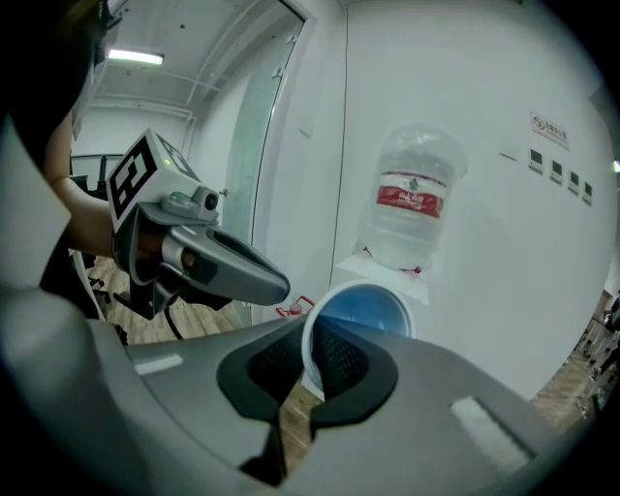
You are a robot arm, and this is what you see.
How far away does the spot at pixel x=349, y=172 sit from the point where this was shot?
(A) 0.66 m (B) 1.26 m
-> A
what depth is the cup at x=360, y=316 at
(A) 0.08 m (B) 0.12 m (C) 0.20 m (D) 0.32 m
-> B
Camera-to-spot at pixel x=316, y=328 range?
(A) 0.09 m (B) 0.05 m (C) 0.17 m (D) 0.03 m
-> A
